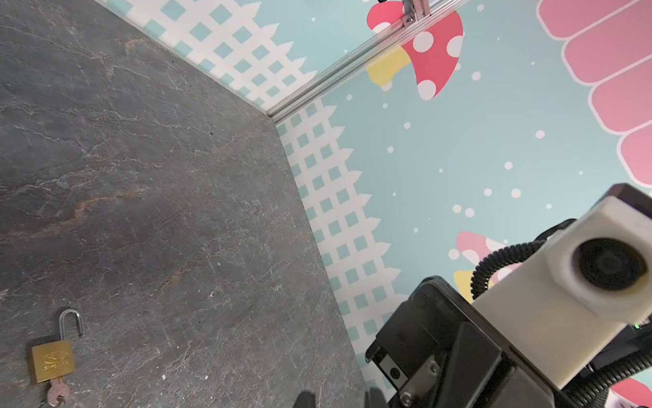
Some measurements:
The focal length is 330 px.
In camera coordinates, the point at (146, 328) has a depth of 33 centimetres.
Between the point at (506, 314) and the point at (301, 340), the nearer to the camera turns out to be the point at (506, 314).
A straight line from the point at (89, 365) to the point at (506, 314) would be 32 centimetres long.
